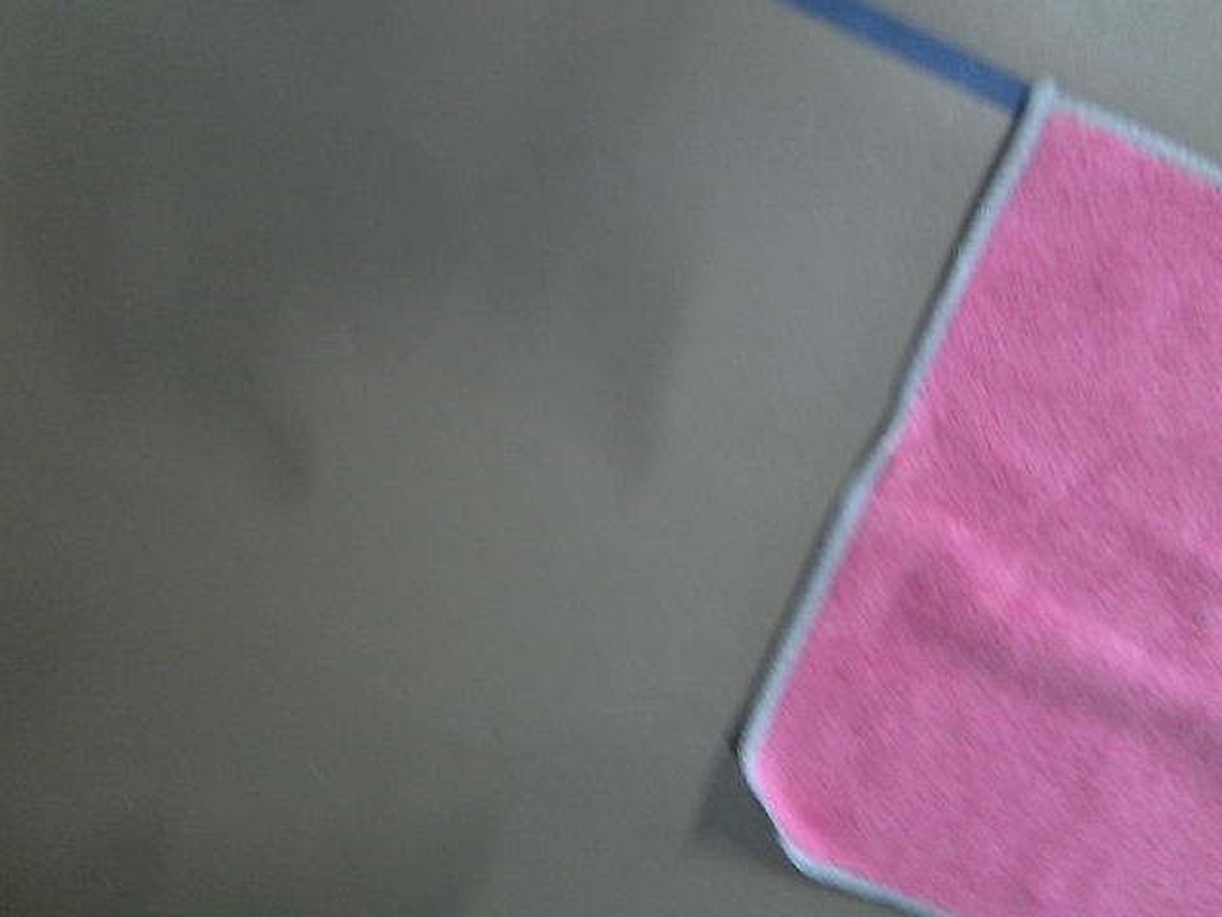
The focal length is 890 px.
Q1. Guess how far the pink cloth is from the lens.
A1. 26.9 centimeters

